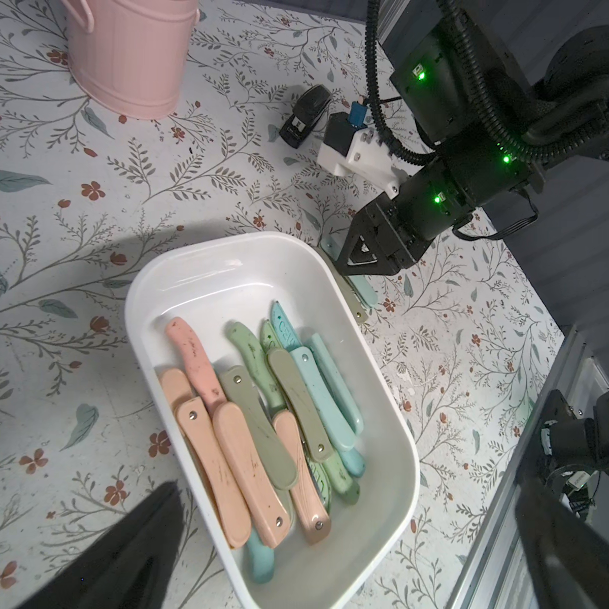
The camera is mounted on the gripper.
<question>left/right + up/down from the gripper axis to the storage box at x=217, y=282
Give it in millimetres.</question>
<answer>left by 115; down by 32</answer>
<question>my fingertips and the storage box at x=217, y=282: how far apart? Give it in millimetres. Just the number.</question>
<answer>246</answer>
